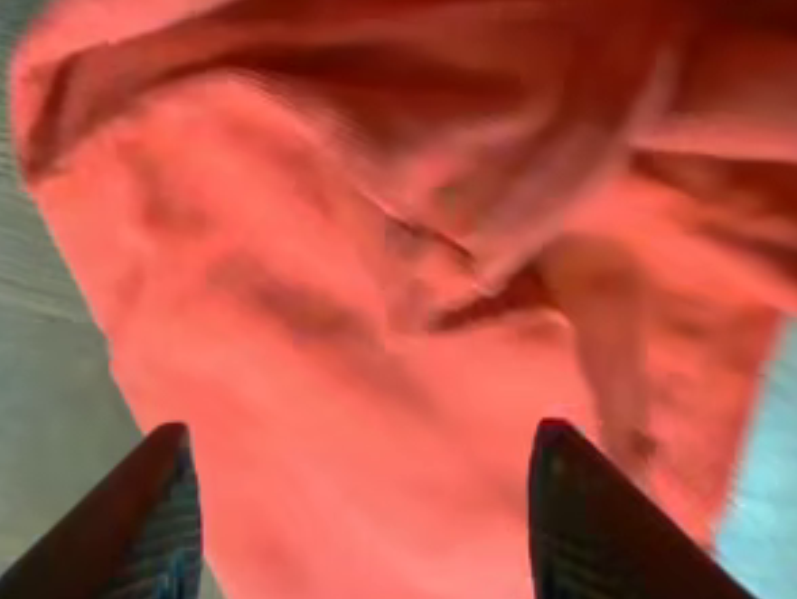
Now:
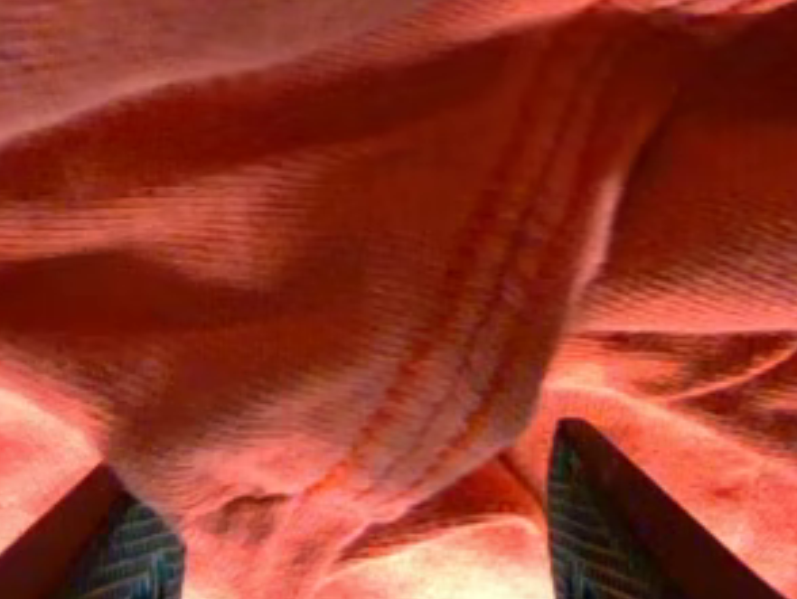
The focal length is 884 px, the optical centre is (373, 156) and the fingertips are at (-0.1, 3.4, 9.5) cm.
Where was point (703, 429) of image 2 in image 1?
[698, 247]
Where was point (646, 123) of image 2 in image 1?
[694, 23]
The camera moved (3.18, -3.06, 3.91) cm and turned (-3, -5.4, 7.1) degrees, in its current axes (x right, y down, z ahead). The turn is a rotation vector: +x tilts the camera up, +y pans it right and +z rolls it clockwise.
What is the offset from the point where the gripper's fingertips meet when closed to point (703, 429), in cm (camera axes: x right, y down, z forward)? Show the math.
Same point in image 1: (698, 247)
Lens distortion: small
Without the rotation = (698, 247) rotated by (3, 5.4, -7.1) degrees = (801, 156)
Disparity in y = 156 - 429 = -273 px
Pixels from centre = 156 - 156 = 0 px
Depth = (focal length * move down - pixels from centre * move ahead) / disparity = (884 * (-3.06) - 0 * 3.91) / (-273) = (-2705.04 - 0) / (-273) = -2705.04 / (-273) = 9.9 cm
Right of the camera = (x - centre x) * depth / focal length = (703 - 373) * 9.9 / 884 = 3.7 cm
Down from the camera = (y - centre y) * depth / focal length = (429 - 156) * 9.9 / 884 = 3.1 cm
From the fingertips = (right, down, depth) - fingertips = (3.7, 3.1, 9.9) - (-0.1, 3.4, 9.5) = (3.8, -0.3, 0.4) cm
Would the fingertips close on that exact spot? maybe
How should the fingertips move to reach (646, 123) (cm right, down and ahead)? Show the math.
Same point in image 1: (694, 23)
Lens distortion: small
Without the rotation = (694, 23) rotated by (3, 5.4, -7.1) degrees = (773, -77)
Disparity in y = -77 - 123 = -200 px
Pixels from centre = -77 - 156 = -233 px
Depth = (focal length * move down - pixels from centre * move ahead) / disparity = (884 * (-3.06) - (-233) * 3.91) / (-200) = (-2705.04 - (-911.03)) / (-200) = -1794.01 / (-200) = 9.0 cm
Right of the camera = (x - centre x) * depth / focal length = (646 - 373) * 9.0 / 884 = 2.8 cm
Down from the camera = (y - centre y) * depth / focal length = (123 - 156) * 9.0 / 884 = -0.3 cm
From the fingertips = (right, down, depth) - fingertips = (2.8, -0.3, 9.0) - (-0.1, 3.4, 9.5) = (2.9, -3.7, -0.5) cm
Would the fingertips close on that exact spot? no
